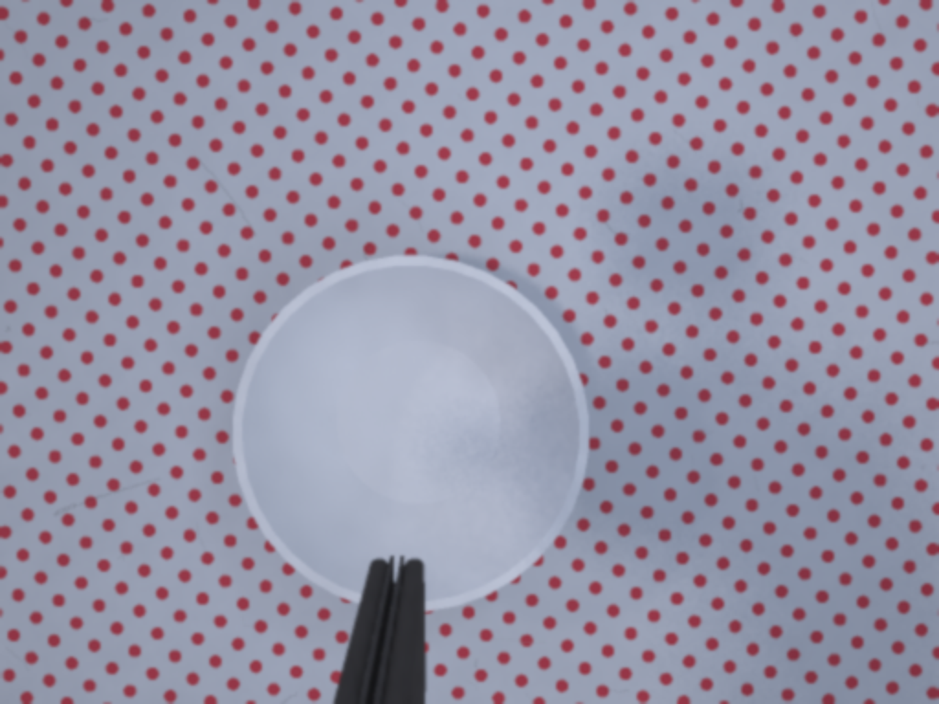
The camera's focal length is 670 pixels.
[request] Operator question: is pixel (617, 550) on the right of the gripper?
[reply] Yep.
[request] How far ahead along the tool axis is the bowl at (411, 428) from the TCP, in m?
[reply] That'd be 0.132 m.
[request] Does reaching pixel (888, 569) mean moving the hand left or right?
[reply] Right, judging by the image.
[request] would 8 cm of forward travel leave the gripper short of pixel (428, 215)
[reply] Yep.
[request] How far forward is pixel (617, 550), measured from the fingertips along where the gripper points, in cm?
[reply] That'd be 12.7 cm.
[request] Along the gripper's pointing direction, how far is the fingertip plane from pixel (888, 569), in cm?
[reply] I'd say 12.5 cm.
